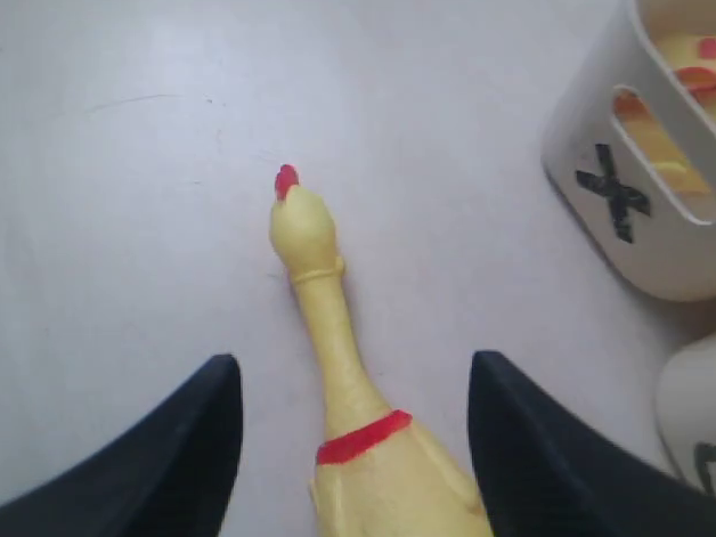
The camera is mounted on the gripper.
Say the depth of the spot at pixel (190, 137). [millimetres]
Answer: 378
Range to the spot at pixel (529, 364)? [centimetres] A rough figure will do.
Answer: 35
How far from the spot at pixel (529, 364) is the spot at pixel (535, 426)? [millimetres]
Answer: 282
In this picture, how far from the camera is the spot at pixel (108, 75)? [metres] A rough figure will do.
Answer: 0.39
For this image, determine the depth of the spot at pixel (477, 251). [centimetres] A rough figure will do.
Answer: 37
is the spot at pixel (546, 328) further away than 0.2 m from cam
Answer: yes
